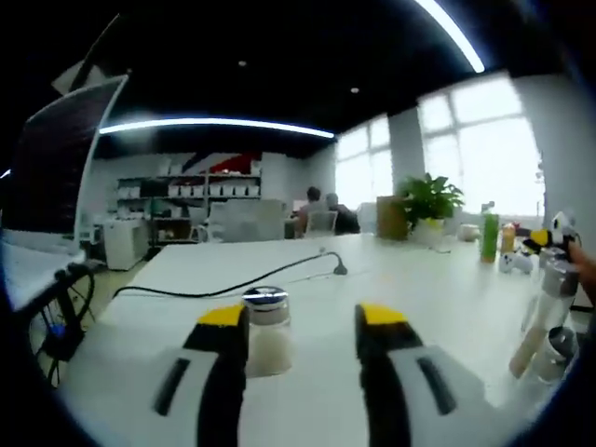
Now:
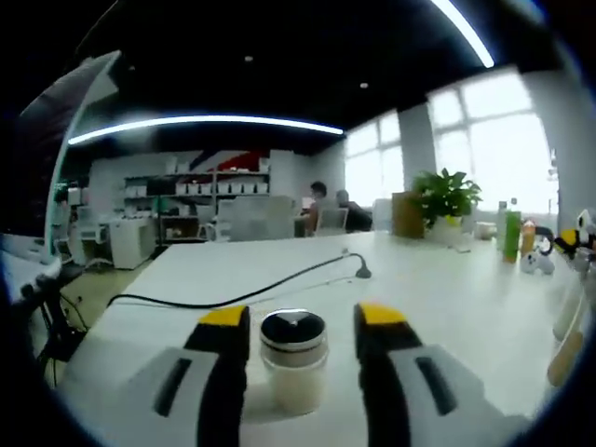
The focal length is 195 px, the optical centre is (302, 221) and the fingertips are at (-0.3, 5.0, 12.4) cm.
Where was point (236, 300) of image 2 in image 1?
[227, 290]
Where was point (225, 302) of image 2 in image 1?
[219, 291]
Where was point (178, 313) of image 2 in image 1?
[179, 301]
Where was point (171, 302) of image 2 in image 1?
[173, 292]
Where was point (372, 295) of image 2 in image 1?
[350, 291]
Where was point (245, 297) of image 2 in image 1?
[234, 288]
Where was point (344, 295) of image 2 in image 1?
[323, 290]
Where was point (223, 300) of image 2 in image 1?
[217, 289]
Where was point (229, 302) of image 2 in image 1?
[222, 291]
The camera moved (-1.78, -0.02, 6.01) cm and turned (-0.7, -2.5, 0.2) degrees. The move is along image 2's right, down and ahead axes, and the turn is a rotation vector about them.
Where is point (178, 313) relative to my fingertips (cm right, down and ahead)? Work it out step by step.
Same point in image 1: (179, 301)
Lens distortion: too large to triangulate
Estimated depth ≈ 23.8 cm
Right of the camera ≈ -19.9 cm
Down from the camera ≈ 14.7 cm
From the fingertips = (right, down, depth) - fingertips = (-19.9, 14.7, 23.8) - (-0.3, 5.0, 12.4) = (-19.6, 9.7, 11.4) cm
Is that point where the fingertips would close? no
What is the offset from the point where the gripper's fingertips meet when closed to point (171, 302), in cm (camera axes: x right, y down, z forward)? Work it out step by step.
Same point in image 1: (173, 292)
Lens distortion: too large to triangulate
Estimated depth ≈ 25.3 cm
Right of the camera ≈ -22.1 cm
Down from the camera ≈ 13.7 cm
From the fingertips = (right, down, depth) - fingertips = (-22.1, 13.7, 25.3) - (-0.3, 5.0, 12.4) = (-21.8, 8.7, 12.9) cm
Is that point where the fingertips would close? no
